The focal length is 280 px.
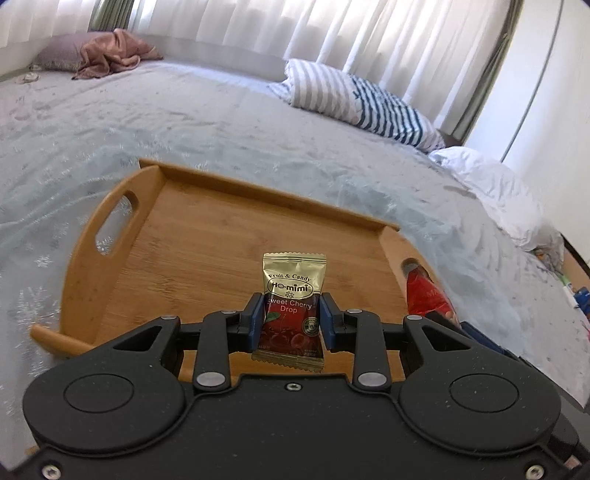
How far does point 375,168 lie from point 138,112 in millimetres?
606

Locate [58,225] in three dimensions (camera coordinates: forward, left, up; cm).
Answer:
(19.3, 22.8, 0.7)

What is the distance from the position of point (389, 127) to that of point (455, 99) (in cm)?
81.3

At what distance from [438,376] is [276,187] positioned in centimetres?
37.3

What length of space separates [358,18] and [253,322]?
5.528ft

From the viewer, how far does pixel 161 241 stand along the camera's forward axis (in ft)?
0.781

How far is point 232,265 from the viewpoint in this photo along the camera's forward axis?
249 mm

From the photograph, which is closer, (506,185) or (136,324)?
(136,324)

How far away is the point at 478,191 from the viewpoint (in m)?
1.018

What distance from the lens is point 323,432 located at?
0.043m

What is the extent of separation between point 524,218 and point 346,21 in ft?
4.389

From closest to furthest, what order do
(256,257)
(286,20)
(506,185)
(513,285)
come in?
(256,257) → (513,285) → (506,185) → (286,20)

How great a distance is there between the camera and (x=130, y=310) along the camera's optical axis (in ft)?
0.572

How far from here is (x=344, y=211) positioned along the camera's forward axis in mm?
377

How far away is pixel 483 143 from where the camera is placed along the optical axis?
1326mm

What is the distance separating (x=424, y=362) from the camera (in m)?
0.063

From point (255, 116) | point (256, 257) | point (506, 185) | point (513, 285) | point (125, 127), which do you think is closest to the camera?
point (256, 257)

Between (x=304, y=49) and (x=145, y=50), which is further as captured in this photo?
(x=304, y=49)

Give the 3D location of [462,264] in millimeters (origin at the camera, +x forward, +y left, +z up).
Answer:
(429, -304, -58)

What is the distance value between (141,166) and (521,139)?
5.371ft

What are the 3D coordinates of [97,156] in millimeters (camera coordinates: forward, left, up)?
(272, 248, 96)

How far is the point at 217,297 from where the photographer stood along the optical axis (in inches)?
8.50

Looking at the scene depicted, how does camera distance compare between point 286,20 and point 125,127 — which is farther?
point 286,20
